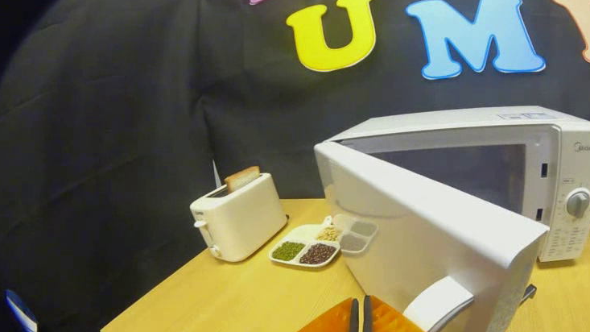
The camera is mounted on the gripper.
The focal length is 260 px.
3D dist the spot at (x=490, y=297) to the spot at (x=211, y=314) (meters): 0.472
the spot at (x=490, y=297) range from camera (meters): 0.078
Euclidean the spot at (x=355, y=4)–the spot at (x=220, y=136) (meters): 0.744
